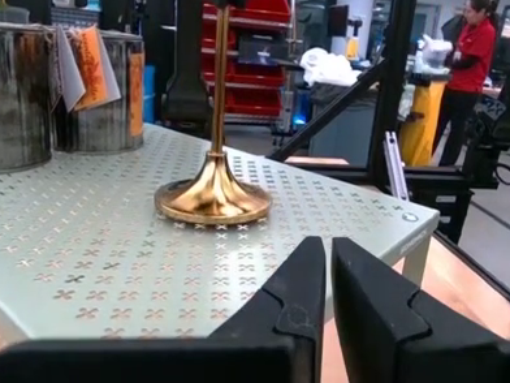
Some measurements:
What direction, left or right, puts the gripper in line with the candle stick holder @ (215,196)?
Left
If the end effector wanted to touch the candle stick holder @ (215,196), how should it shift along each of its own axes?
Left by 0.053 m, down by 0.031 m, forward by 0.125 m
